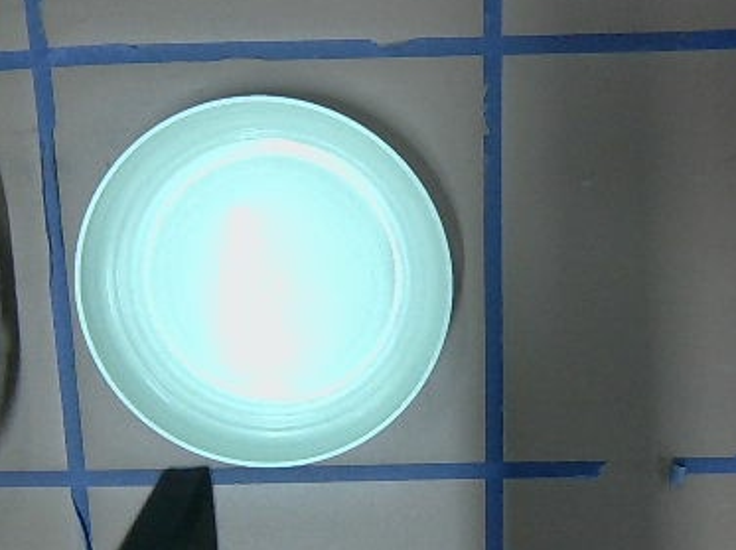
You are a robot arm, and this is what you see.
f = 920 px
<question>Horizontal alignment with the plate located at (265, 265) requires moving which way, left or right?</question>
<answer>left</answer>
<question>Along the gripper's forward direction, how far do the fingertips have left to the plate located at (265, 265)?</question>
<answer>about 0.337m</answer>
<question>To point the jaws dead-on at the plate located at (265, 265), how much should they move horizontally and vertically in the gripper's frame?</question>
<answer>0.105m left / 0.031m down</answer>
